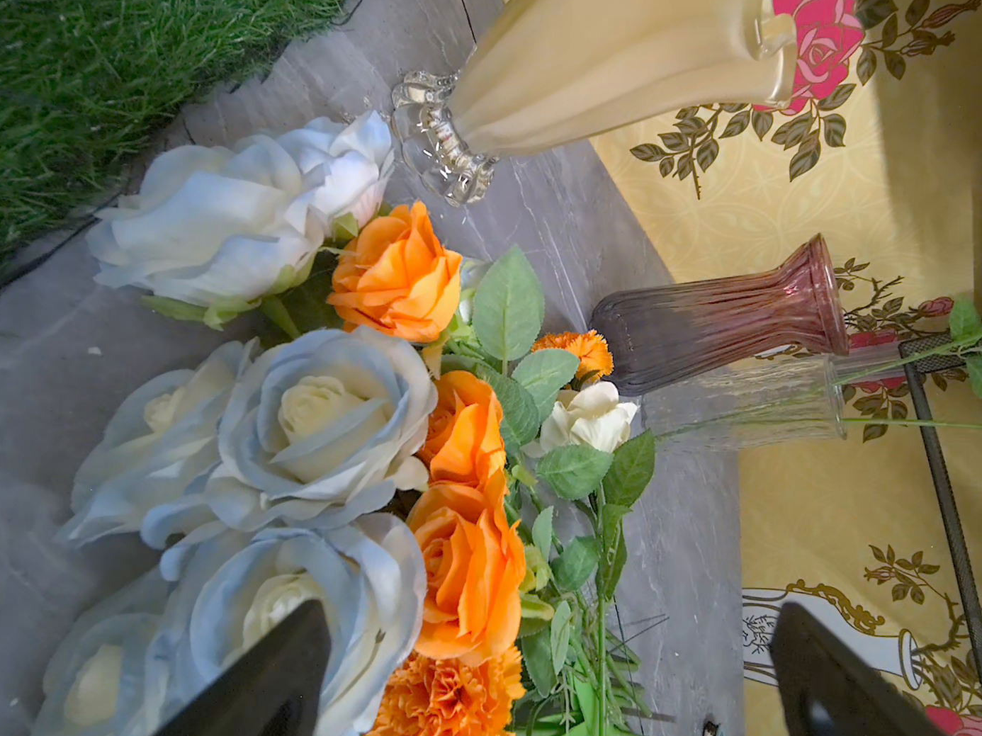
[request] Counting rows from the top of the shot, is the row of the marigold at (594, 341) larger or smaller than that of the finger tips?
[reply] Smaller
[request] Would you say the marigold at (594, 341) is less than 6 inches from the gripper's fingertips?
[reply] No
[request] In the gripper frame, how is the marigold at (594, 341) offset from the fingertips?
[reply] 1.7 inches right / 3.1 inches down / 11.9 inches forward
